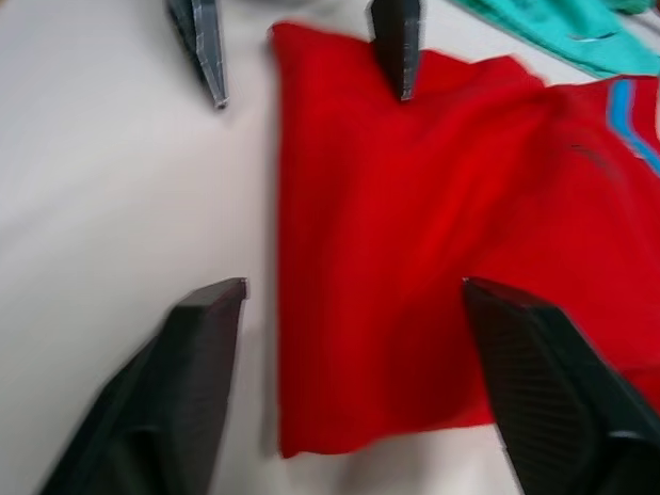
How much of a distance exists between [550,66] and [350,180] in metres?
0.240

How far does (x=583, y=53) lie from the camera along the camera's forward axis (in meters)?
0.320

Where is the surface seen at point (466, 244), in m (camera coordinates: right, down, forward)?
(0.046, -0.001, 0.140)

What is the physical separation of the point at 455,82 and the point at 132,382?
7.24 inches

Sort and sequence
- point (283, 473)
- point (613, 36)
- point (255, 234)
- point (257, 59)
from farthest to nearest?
point (613, 36) → point (257, 59) → point (255, 234) → point (283, 473)

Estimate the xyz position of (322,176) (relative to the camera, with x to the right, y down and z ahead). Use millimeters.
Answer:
(-3, -24, 141)

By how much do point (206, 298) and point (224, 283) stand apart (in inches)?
0.77

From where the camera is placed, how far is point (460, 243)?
0.460 ft

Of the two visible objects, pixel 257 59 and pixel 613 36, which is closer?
pixel 257 59

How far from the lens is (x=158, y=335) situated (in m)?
0.071

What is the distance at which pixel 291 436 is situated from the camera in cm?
9.7

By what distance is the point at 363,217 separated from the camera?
0.132 meters

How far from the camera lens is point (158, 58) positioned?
161 millimetres

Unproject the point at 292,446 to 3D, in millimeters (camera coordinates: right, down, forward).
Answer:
(-9, 46, 97)

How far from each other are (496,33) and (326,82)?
20.1 cm

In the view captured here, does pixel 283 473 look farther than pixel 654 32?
No

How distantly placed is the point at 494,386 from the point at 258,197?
88 millimetres

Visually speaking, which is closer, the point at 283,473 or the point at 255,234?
the point at 283,473

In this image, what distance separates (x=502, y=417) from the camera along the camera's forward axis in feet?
0.279

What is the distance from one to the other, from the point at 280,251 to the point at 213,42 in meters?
0.081

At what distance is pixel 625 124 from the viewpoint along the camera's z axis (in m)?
0.238

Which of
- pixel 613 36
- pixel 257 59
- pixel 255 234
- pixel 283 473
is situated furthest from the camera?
pixel 613 36

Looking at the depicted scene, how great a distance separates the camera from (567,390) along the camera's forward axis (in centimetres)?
6.1
